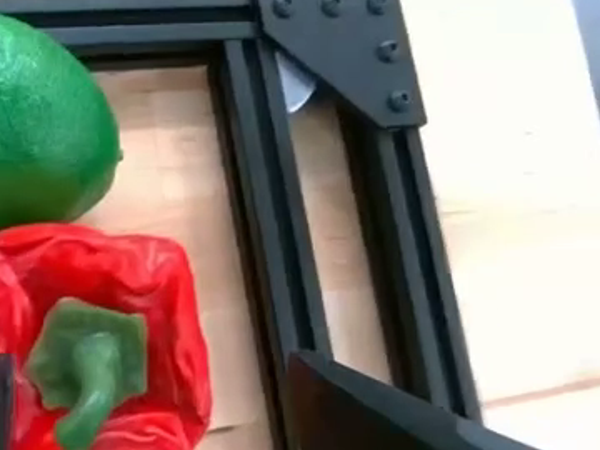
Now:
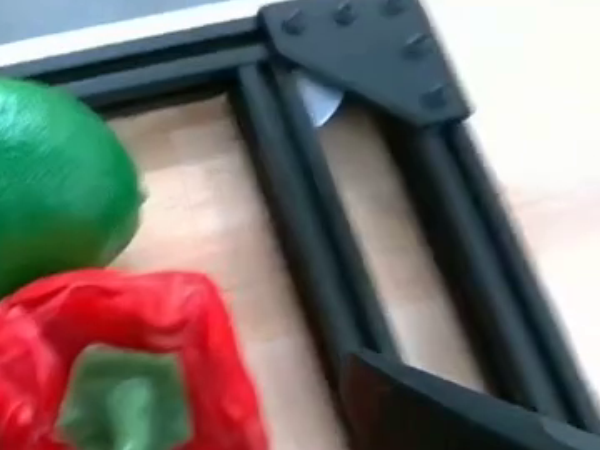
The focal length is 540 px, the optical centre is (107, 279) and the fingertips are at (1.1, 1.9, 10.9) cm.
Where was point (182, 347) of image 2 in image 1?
[149, 309]
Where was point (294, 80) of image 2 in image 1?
[275, 62]
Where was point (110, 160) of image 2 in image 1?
[96, 118]
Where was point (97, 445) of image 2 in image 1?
[61, 389]
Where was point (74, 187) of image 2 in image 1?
[59, 140]
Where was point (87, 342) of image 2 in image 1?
[63, 294]
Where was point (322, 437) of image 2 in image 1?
[248, 400]
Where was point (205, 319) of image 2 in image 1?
[174, 285]
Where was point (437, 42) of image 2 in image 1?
[407, 50]
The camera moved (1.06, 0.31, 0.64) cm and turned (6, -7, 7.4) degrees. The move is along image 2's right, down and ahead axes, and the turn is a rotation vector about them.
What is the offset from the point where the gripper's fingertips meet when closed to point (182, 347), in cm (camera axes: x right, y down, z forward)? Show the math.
Match in image 1: (149, 309)
Lens distortion: small
Without the rotation = (149, 309) rotated by (-6, 7, -7.4) degrees = (224, 357)
Parallax in x = 224 - 182 = 42 px
Pixels from centre = 224 - 107 = 117 px
Depth = (focal length * move right - pixels from centre * move ahead) / parallax = (540 * 1.06 - 117 * 0.64) / 42 = (572.4 - 74.88) / 42 = 497.52 / 42 = 11.8 cm
Right of the camera = (x - centre x) * depth / focal length = (182 - 107) * 11.8 / 540 = 1.6 cm
Down from the camera = (y - centre y) * depth / focal length = (347 - 279) * 11.8 / 540 = 1.5 cm
From the fingertips = (right, down, depth) - fingertips = (1.6, 1.5, 11.8) - (1.1, 1.9, 10.9) = (0.5, -0.4, 0.9) cm
Is that point where the fingertips would close? maybe
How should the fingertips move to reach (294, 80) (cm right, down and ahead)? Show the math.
Match in image 1: (275, 62)
Lens distortion: small
Without the rotation = (275, 62) rotated by (-6, 7, -7.4) degrees = (316, 94)
Parallax in x = 316 - 294 = 22 px
Pixels from centre = 316 - 107 = 209 px
Depth = (focal length * move right - pixels from centre * move ahead) / parallax = (540 * 1.06 - 209 * 0.64) / 22 = (572.4 - 133.76) / 22 = 438.64 / 22 = 19.9 cm
Right of the camera = (x - centre x) * depth / focal length = (294 - 107) * 19.9 / 540 = 6.9 cm
Down from the camera = (y - centre y) * depth / focal length = (80 - 279) * 19.9 / 540 = -7.3 cm
From the fingertips = (right, down, depth) - fingertips = (6.9, -7.3, 19.9) - (1.1, 1.9, 10.9) = (5.8, -9.2, 9.0) cm
Is that point where the fingertips would close? no
